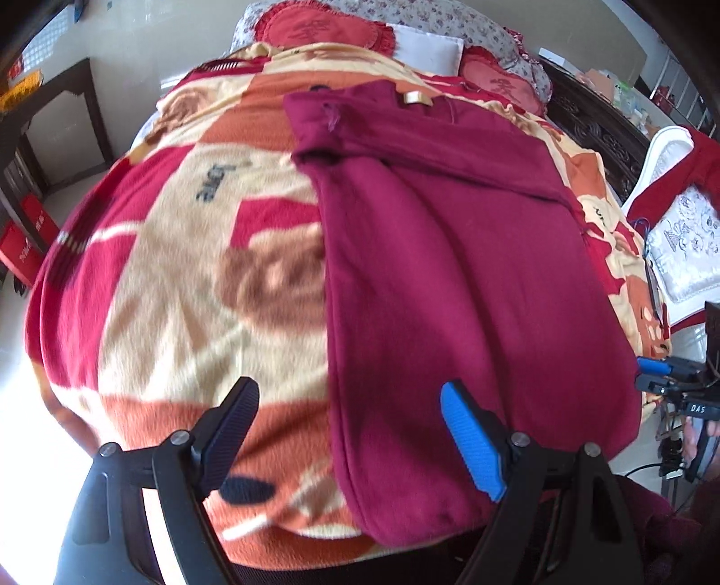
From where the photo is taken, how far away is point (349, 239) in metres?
0.203

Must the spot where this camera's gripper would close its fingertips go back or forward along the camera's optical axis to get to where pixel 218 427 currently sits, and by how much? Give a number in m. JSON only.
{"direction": "back", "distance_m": 0.055}

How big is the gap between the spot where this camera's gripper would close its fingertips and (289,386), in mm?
33

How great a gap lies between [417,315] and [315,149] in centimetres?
17.8

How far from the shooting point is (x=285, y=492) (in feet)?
0.383

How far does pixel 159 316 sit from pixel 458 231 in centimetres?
24.7

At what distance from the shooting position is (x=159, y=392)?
0.122 m

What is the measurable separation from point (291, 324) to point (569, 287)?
27.5 cm

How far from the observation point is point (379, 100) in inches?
11.90

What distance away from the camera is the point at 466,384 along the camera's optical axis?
0.156 metres

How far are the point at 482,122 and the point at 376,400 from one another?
0.424 m

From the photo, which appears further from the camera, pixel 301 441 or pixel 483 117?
pixel 483 117

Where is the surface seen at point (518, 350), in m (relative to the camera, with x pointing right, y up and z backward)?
(0.129, -0.032, -0.178)

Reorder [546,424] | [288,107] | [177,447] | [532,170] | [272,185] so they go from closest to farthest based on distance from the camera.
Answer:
[177,447] → [546,424] → [272,185] → [288,107] → [532,170]

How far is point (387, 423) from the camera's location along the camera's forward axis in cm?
13.6

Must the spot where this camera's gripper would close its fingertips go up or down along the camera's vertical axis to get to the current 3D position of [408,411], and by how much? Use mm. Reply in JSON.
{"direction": "down", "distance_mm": 22}

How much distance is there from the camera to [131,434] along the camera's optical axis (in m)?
0.107

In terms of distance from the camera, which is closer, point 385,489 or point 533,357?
point 385,489

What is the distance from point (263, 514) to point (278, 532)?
1.6cm

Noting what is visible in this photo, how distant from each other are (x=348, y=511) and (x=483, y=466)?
0.093 meters

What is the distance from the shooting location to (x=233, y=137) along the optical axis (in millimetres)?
243

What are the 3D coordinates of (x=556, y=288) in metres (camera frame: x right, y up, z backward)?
(0.209, 0.020, -0.217)

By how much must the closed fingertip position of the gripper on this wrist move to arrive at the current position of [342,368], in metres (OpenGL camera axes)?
(-0.003, 0.002, -0.014)

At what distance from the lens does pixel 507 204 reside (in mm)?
265

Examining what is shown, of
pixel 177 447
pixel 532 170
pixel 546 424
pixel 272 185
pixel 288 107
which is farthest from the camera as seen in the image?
pixel 532 170

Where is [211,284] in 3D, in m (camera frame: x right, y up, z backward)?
(-0.095, 0.016, -0.176)
